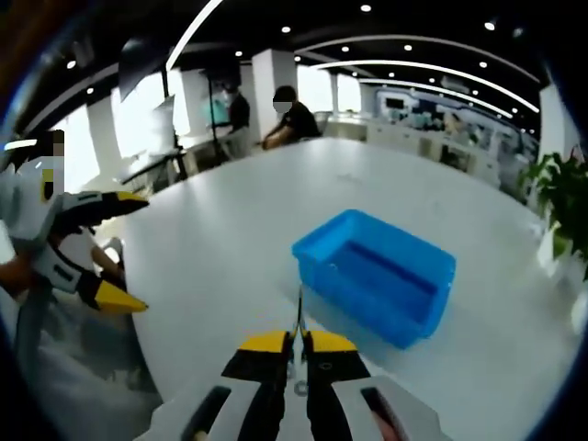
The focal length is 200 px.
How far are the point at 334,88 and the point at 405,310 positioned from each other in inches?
232.22

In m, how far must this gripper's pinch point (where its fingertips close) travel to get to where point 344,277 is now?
0.07

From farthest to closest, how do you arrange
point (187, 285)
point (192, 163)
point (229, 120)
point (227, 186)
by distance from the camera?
point (192, 163) > point (229, 120) > point (227, 186) > point (187, 285)

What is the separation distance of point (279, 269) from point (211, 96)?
179.8cm

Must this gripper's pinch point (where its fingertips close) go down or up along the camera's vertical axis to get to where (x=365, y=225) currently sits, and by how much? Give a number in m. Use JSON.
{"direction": "up", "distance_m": 0.075}

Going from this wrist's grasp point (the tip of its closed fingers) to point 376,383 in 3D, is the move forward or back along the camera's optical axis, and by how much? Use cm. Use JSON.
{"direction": "back", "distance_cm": 7.7}

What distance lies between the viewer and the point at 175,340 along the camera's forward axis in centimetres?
17.4

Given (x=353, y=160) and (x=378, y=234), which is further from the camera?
(x=353, y=160)

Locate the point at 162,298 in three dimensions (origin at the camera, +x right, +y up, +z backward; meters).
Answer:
(-0.195, -0.092, -0.224)

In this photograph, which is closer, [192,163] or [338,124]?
[192,163]

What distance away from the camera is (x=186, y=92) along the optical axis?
104.26 inches

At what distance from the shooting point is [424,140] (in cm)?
195.5

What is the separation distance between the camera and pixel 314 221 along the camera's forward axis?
0.35 meters

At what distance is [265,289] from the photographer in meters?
0.24

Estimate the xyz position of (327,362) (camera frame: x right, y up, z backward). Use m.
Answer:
(0.013, -0.052, -0.067)

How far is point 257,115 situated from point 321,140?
10.997 ft

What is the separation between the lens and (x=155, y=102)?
2.30 m

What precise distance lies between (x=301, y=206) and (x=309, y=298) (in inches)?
8.85

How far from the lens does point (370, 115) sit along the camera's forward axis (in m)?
4.35

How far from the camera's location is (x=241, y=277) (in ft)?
0.84

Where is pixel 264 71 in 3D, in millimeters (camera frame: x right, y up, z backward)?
(-621, 3166, -2749)

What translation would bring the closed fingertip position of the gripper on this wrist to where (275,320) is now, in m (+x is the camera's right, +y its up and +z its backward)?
(-0.028, -0.034, -0.077)

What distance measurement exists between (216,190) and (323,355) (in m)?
0.53

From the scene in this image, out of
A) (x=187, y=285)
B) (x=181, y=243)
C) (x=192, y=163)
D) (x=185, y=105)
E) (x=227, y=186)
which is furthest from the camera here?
(x=185, y=105)

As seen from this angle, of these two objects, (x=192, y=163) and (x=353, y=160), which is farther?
(x=192, y=163)

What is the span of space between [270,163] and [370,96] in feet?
18.13

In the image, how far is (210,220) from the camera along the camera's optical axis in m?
0.38
